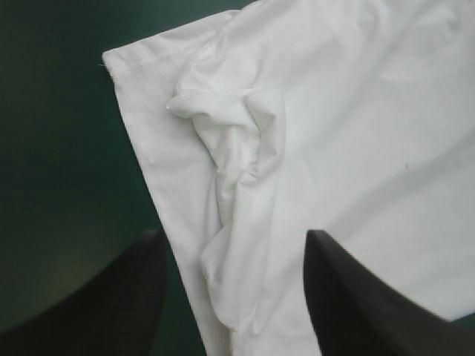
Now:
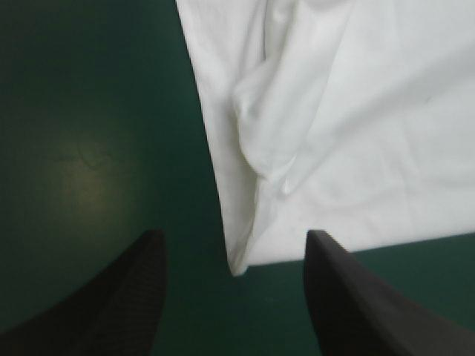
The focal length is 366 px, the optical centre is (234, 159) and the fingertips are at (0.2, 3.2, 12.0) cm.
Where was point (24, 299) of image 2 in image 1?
out of view
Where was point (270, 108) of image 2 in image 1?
[229, 273]
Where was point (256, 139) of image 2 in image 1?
[223, 301]
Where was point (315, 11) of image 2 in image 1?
[250, 189]
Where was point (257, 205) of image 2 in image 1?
[232, 353]
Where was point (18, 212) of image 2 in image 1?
out of view
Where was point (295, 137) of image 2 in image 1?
[253, 289]
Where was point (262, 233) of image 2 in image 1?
out of view
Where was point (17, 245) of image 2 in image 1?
out of view
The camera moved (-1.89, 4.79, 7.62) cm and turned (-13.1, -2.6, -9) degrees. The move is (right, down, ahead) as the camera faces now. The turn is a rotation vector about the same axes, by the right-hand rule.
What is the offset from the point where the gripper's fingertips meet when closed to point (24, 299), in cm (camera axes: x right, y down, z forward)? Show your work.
In image 1: out of view, so can't triangulate
Depth ~ 26.1 cm
Right of the camera ~ -14.8 cm
Down from the camera ~ 9.8 cm
Offset = (right, down, depth) - fingertips = (-14.8, 9.8, 26.1) - (0.2, 3.2, 12.0) = (-15.0, 6.6, 14.1) cm
Between the fingers? no
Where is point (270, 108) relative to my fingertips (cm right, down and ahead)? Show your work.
In image 1: (229, 273)
Lens distortion: small
Corrected for the turn = (229, 273) rotated by (13.1, 2.6, 9) degrees = (235, 185)
Disparity in y = 185 - 108 = 77 px
Pixels from centre = 185 - 159 = 26 px
Depth = (focal length * move down - pixels from centre * move ahead) / disparity = (366 * 4.79 - 26 * 7.62) / 77 = (1753.14 - 198.12) / 77 = 1555.02 / 77 = 20.2 cm
Right of the camera = (x - centre x) * depth / focal length = (270 - 234) * 20.2 / 366 = 2.0 cm
Down from the camera = (y - centre y) * depth / focal length = (108 - 159) * 20.2 / 366 = -2.8 cm
Offset = (right, down, depth) - fingertips = (2.0, -2.8, 20.2) - (0.2, 3.2, 12.0) = (1.8, -6.0, 8.2) cm
Between the fingers? no
